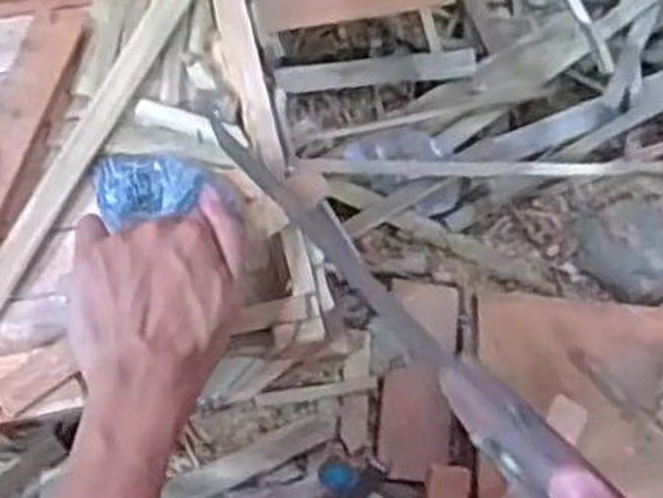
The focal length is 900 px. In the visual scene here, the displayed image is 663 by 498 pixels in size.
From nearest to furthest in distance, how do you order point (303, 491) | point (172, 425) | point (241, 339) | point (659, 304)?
point (172, 425) → point (241, 339) → point (303, 491) → point (659, 304)

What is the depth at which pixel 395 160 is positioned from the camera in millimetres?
852

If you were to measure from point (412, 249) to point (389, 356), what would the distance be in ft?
0.339

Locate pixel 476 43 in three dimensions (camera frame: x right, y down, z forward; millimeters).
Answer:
(132, -193, 908)

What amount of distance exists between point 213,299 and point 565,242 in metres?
0.490

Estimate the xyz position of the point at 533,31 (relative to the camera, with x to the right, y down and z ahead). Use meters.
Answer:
(0.190, -0.211, 0.946)

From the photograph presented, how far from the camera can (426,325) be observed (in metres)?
0.800

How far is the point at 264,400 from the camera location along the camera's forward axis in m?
0.770

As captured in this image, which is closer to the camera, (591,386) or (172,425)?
(172,425)

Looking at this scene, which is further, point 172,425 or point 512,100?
point 512,100

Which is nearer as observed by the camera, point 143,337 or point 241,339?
point 143,337

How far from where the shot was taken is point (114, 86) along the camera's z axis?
1.739ft

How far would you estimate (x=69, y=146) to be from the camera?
0.515 metres

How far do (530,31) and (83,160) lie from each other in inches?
22.18

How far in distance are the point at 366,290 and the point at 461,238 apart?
0.103 m

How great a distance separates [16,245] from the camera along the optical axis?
493 mm

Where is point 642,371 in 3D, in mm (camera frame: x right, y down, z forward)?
(242, 99, 776)

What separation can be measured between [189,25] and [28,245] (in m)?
0.171

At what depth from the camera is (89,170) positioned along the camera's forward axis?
20.45 inches

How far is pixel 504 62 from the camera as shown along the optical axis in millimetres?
895

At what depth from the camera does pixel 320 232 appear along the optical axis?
81.1 centimetres

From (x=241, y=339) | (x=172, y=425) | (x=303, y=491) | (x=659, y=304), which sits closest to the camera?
(x=172, y=425)

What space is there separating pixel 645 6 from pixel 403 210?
0.298 m
